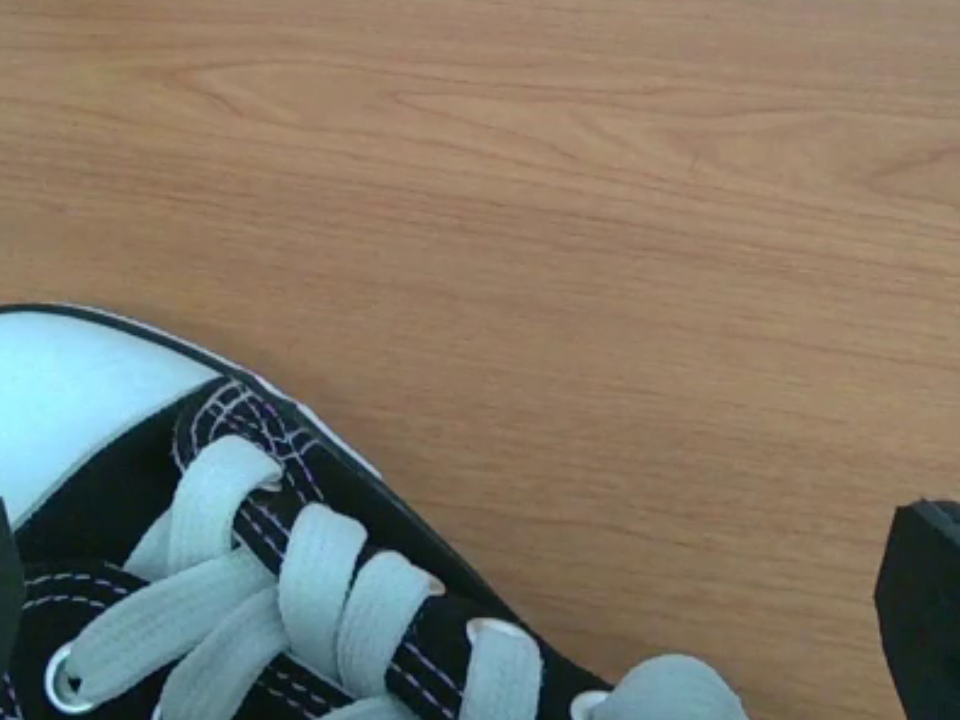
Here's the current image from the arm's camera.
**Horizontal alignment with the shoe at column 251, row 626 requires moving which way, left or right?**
left

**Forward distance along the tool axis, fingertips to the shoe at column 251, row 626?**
1.0 inches

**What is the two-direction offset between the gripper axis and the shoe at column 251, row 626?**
1.1 inches to the left, then 1.5 inches down

